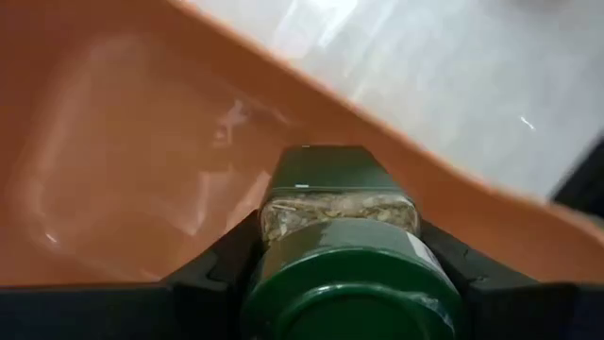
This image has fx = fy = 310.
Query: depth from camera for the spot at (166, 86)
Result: 19.3 cm
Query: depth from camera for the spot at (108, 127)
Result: 19.5 cm
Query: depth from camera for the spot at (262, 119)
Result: 20.4 cm
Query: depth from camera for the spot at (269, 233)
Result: 7.8 cm
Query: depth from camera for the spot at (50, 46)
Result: 17.8 cm
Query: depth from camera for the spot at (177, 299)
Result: 3.9 cm
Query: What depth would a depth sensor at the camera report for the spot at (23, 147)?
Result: 19.2 cm
